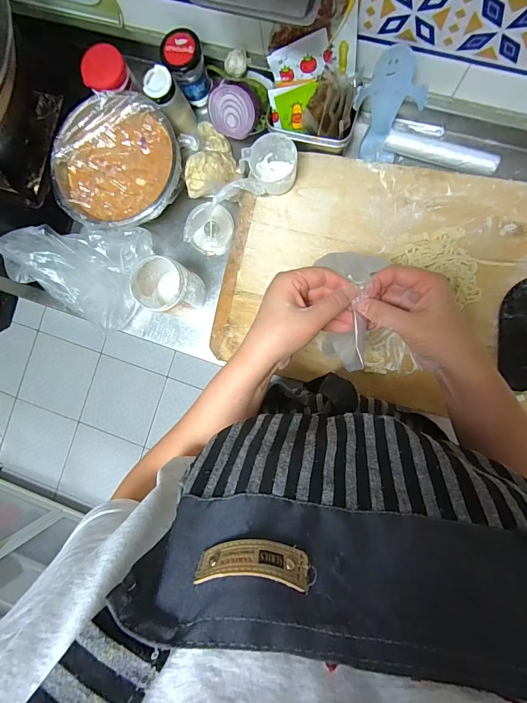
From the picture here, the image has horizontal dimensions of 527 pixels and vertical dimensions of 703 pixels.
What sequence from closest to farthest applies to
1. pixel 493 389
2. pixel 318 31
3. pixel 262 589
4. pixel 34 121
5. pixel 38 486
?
pixel 262 589
pixel 493 389
pixel 318 31
pixel 34 121
pixel 38 486

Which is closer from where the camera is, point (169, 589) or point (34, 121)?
point (169, 589)

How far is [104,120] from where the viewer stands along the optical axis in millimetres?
575

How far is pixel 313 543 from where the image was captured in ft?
0.630

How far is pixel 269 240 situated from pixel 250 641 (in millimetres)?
530

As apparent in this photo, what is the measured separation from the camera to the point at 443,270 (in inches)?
20.49

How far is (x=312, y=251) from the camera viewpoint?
0.576m

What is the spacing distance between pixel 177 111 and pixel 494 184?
0.519 metres

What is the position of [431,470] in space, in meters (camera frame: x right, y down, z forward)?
(0.111, 0.079, 0.235)

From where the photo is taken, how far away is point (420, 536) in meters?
0.193

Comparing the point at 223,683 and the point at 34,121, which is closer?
the point at 223,683

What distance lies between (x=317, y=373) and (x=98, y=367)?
48.28 inches

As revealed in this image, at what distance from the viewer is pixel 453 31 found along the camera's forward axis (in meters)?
0.441

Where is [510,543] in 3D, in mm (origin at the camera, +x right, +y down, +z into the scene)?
(129, 101, 185)

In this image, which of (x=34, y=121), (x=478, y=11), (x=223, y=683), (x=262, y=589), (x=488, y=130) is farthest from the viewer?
(x=34, y=121)

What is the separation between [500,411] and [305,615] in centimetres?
26.0

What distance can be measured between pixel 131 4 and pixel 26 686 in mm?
820

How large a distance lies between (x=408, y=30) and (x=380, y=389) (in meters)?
0.486

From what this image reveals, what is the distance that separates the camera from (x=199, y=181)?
1.903 feet

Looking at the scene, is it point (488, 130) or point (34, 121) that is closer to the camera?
point (488, 130)

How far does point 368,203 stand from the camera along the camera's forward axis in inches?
22.16

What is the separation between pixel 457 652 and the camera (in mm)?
147

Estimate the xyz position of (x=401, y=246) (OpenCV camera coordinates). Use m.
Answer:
(0.215, -0.164, 0.553)
